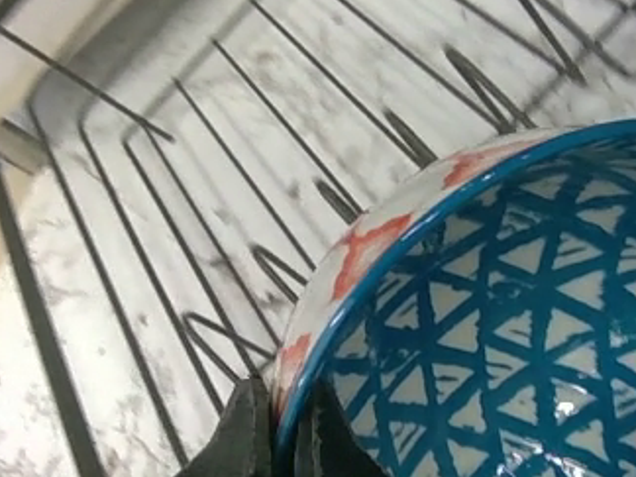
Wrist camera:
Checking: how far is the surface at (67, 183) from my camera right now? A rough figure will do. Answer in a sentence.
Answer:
The depth is 50 cm.
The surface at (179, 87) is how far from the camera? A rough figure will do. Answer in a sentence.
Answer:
Its depth is about 47 cm.
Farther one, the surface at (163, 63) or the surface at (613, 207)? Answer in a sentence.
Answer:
The surface at (163, 63) is deeper.
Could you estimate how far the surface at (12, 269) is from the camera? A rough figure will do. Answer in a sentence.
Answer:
It's roughly 47 cm from the lens.
